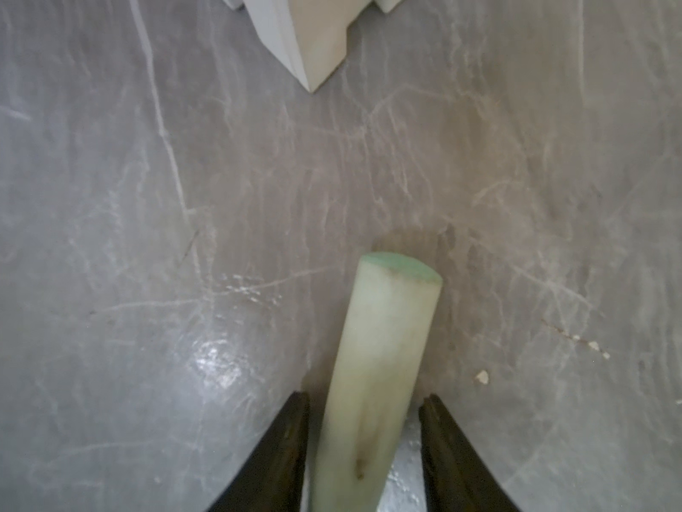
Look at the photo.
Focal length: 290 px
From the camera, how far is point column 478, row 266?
0.10 m
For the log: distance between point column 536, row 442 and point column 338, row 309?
0.08 m
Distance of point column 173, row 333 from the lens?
0.10 m
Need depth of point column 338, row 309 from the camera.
0.10 m
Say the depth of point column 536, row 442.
0.10 m
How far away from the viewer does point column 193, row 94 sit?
0.10 m
